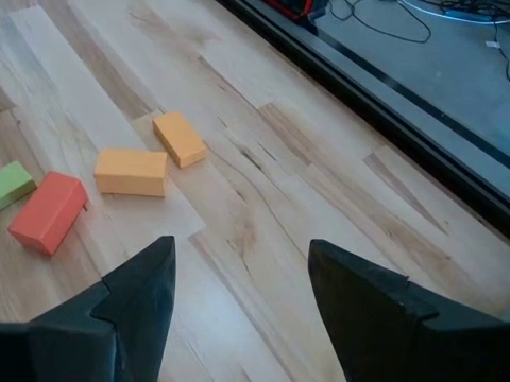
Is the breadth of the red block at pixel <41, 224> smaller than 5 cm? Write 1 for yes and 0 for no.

1

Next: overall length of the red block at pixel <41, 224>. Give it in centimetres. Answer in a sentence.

The physical length of the red block at pixel <41, 224> comes to roughly 6.5 cm.

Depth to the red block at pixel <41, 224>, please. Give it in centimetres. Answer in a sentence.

The z-distance from the camera to the red block at pixel <41, 224> is 26.6 cm.

